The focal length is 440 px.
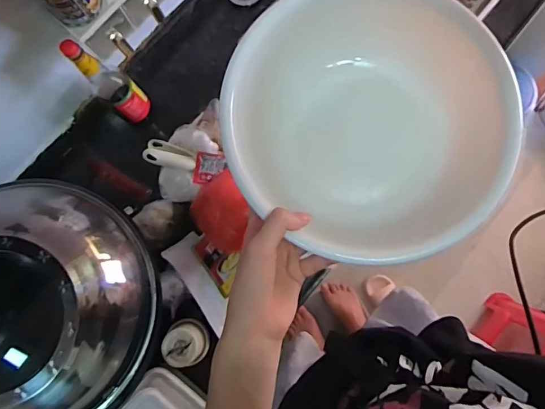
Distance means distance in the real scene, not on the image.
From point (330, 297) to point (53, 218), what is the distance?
2.752 ft

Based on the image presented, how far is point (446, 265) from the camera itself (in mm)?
1653

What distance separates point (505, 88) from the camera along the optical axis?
14.16 inches

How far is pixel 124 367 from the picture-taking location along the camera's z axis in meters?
0.717

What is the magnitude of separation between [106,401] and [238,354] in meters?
0.480

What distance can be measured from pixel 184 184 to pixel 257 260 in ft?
1.726

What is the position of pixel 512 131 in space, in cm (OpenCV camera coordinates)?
(20.2, -6.2, 35.9)

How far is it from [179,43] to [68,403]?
2.281ft

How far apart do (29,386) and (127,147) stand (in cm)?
46.3

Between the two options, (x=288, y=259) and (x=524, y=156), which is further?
(x=524, y=156)

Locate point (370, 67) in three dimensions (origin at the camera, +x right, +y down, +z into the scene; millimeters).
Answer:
(104, -145, 447)

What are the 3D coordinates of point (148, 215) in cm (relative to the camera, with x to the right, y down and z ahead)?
(-23.1, 1.8, 82.3)

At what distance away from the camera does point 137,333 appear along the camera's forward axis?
2.359 ft

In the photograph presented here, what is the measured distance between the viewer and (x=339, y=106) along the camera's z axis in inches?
18.03

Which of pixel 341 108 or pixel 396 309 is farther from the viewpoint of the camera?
pixel 396 309

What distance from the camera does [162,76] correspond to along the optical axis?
93.5cm

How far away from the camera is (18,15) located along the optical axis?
24.47 inches

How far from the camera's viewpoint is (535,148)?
1687 mm

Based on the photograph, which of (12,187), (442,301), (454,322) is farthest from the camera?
(442,301)

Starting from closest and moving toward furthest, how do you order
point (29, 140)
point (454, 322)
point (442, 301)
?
point (454, 322)
point (29, 140)
point (442, 301)

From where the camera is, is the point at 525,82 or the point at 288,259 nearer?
the point at 288,259

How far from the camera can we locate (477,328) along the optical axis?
1.549m

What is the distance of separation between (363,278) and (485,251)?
1.525ft
